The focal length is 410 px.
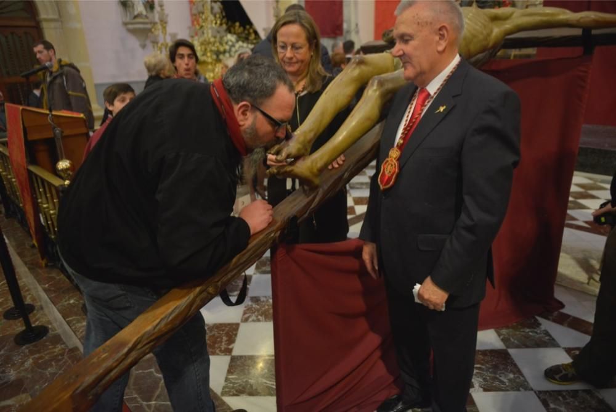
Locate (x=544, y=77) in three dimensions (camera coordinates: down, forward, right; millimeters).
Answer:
(-677, 2143, 1244)

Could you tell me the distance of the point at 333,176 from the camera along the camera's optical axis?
1.62 metres

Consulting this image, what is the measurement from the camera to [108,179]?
46.9 inches

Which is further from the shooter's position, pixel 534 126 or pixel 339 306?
pixel 534 126

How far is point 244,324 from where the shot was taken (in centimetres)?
257

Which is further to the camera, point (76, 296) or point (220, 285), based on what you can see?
point (76, 296)

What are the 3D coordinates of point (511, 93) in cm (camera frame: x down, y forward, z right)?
(-34, 122, 61)

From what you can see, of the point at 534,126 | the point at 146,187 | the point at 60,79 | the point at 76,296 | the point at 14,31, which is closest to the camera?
the point at 146,187

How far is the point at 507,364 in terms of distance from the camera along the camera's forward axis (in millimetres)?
2150

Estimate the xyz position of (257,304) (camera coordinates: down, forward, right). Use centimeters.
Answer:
(68, 279, -34)

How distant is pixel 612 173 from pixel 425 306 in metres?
1.63

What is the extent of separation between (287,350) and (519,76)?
1833 mm

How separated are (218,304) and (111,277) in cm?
162

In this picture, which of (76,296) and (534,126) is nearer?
(534,126)

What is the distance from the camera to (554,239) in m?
2.43

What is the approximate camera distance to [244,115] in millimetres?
1190

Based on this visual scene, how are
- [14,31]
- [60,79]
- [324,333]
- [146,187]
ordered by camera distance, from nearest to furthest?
[146,187], [324,333], [60,79], [14,31]

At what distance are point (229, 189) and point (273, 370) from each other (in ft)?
4.67

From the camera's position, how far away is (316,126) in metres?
1.58

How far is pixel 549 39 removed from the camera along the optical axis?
6.68 ft

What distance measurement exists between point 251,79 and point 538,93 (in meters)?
1.74

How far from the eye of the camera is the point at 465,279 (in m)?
1.33

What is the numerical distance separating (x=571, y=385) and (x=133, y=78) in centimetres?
936
